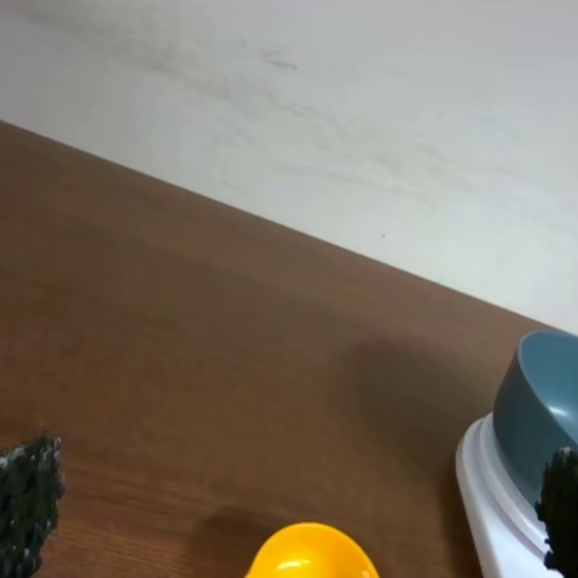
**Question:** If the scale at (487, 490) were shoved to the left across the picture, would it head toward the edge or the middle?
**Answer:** the middle

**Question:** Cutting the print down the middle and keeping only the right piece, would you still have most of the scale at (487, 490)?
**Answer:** yes

